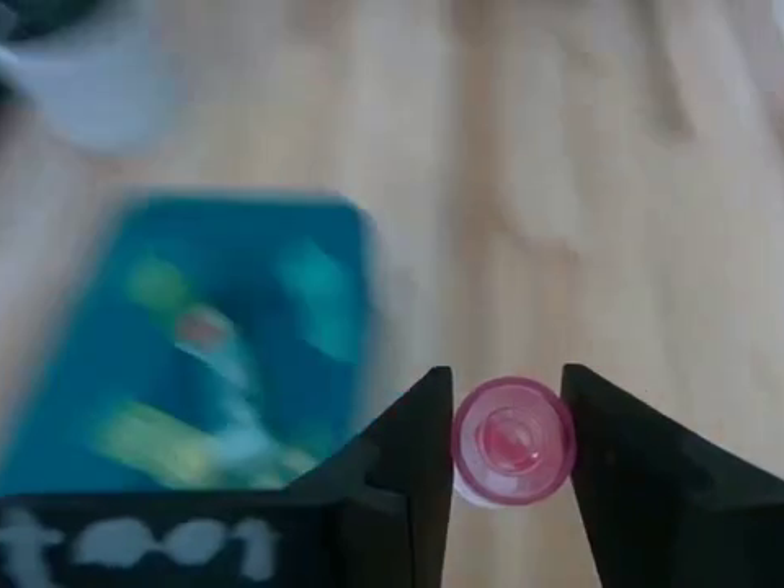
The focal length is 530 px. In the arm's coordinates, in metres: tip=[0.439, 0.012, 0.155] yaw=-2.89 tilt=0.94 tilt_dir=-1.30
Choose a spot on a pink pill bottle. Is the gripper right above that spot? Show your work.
Pink pill bottle: at (512, 441)
Going straight down, the gripper lands at: (500, 532)
Gap right in the image ≈ -0.002 m
Gap up in the image ≈ -0.014 m (measured parallel to the ground, though from here the point appears above the landing spot)
Image right, in the arm's axes = (cos(yaw), sin(yaw)) = (cos(-2.89), sin(-2.89)) = (-0.969, -0.249)
Image up, in the arm's axes = (-sin(yaw), cos(yaw)) = (0.249, -0.969)
Move = gap right × image right + gap up × image up = -0.002 × (-0.969, -0.249) + (-0.014) × (0.249, -0.969) = (-0.002, 0.014) m
Goal = tip + move = (0.439, 0.012) + (-0.002, 0.014) = (0.437, 0.026) m
Distance to move = √((-0.002)² + 0.014²) = 0.014 m
Lined up (within 0.02 m)? 0.014 < 0.02, so yes
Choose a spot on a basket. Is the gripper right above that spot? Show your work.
Basket: at (54, 410)
Going straight down, the gripper lands at: (500, 532)
Gap right in the image ≈ -0.183 m
Gap up in the image ≈ 0.037 m
Image right, in the arm's axes = (cos(yaw), sin(yaw)) = (cos(-2.89), sin(-2.89)) = (-0.969, -0.249)
Image up, in the arm's axes = (-sin(yaw), cos(yaw)) = (0.249, -0.969)
Move = gap right × image right + gap up × image up = -0.183 × (-0.969, -0.249) + 0.037 × (0.249, -0.969) = (0.187, 0.010) m
Goal = tip + move = (0.439, 0.012) + (0.187, 0.010) = (0.626, 0.022) m
Distance to move = √(0.187² + 0.010²) = 0.187 m
Lined up (within 0.02 m)? 0.187 ≥ 0.02, so no
